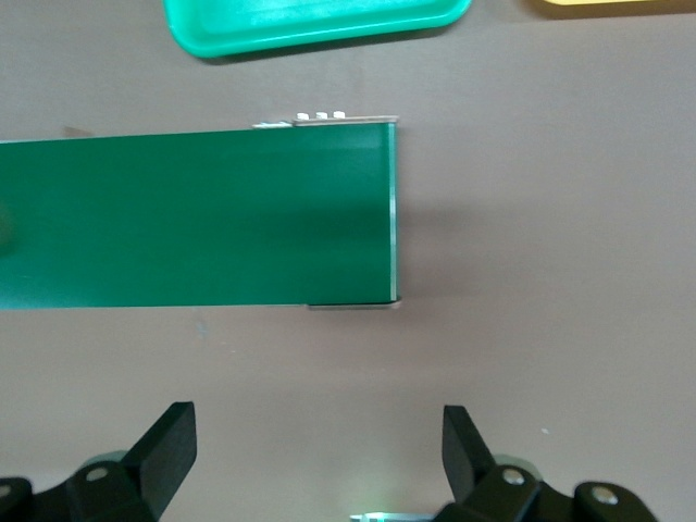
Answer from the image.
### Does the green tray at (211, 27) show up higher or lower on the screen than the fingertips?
higher

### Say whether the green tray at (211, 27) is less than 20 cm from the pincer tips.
no

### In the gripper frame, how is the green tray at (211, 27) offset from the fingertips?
11.0 cm to the left / 24.1 cm up / 23.4 cm forward

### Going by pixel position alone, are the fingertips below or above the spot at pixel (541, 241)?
below

